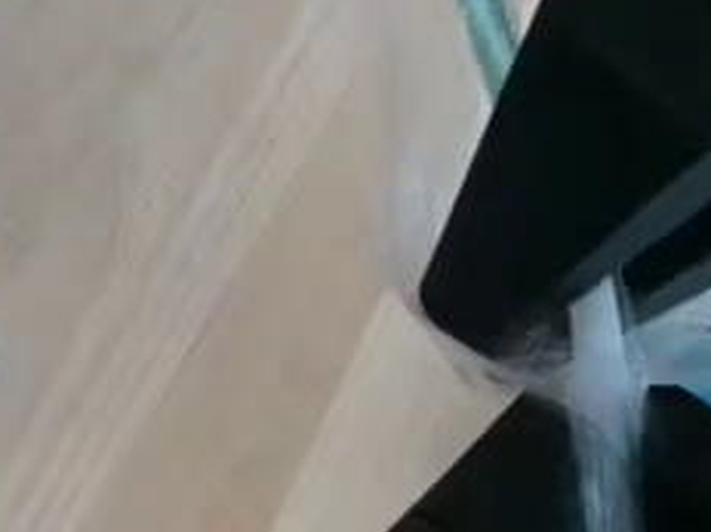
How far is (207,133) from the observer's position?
0.23 m

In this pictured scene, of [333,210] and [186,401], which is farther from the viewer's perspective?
[333,210]

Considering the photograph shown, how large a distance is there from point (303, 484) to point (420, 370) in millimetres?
59

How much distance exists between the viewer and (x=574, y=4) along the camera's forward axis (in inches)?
4.28

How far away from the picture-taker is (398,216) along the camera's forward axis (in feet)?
0.94

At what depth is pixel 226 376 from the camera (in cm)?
22.9

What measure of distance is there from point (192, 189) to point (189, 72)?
2.5 centimetres

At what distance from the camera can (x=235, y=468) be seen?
23.0 cm

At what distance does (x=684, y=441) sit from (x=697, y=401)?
0.035 ft

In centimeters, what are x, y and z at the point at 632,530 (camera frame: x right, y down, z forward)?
(2.7, 2.6, 9.4)

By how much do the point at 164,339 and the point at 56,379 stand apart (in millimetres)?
27

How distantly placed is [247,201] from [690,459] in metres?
0.17

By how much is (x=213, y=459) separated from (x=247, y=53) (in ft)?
0.30

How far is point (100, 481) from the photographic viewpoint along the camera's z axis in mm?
201

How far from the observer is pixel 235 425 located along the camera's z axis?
0.757 ft

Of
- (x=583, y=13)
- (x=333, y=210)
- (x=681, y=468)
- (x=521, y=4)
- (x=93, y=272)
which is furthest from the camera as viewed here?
(x=521, y=4)

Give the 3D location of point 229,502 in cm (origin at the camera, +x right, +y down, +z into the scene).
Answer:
(-2.7, 5.3, 22.8)

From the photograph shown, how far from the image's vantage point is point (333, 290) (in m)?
0.26

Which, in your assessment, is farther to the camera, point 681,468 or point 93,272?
point 93,272

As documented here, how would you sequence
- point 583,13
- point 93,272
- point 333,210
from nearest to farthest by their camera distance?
point 583,13 < point 93,272 < point 333,210

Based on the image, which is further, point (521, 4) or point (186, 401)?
point (521, 4)

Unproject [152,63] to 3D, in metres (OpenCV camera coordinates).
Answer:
(-0.041, -0.042, 0.214)

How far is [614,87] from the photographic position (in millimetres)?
106
